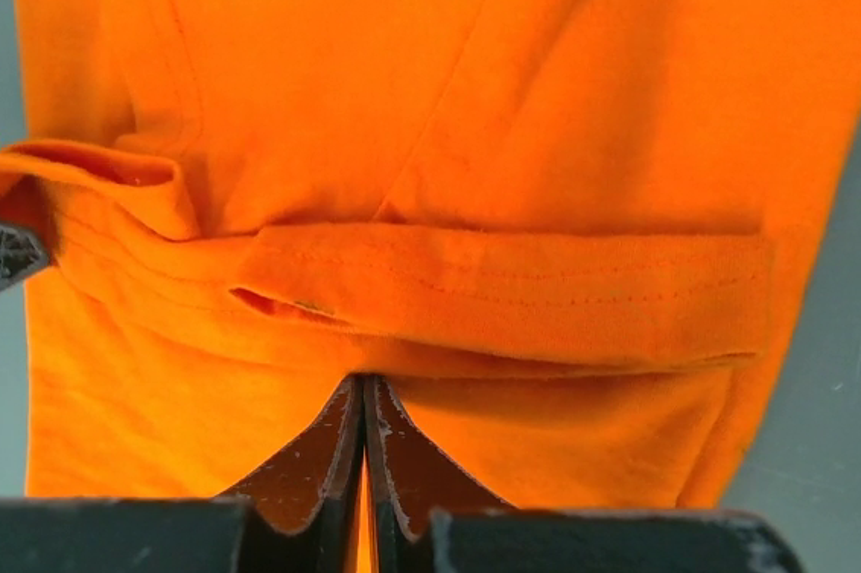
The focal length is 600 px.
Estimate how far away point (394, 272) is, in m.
0.13
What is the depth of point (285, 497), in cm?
7.6
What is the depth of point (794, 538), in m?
0.14
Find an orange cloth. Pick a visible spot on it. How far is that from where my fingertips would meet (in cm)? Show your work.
Where the fingertips would meet: at (363, 388), depth ≈ 14.9 cm
Orange cloth: at (519, 177), depth ≈ 13.3 cm
Ahead = object depth - fingertip depth = 13.3 - 14.9 = -1.6 cm
Right of the fingertips ≈ 3.5 cm
Down from the fingertips ≈ -4.9 cm
Total distance = √(ahead² + right² + down²) = √((-1.6)² + 3.5² + (-4.9)²) = 6.2 cm
